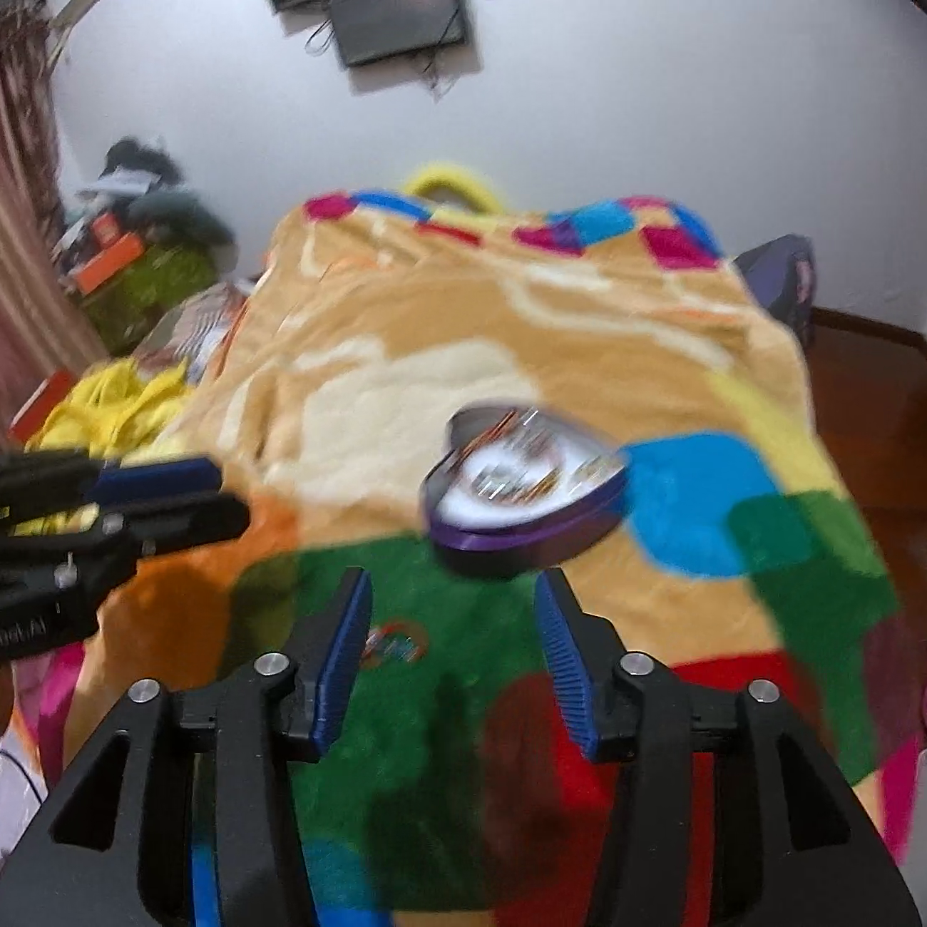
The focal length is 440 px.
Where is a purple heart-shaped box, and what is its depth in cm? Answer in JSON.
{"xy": [539, 542], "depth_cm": 18.1}
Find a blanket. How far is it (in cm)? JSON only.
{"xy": [456, 803], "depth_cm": 12.8}
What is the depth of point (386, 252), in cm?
57.9
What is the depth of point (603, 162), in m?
1.025
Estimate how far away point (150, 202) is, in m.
1.107
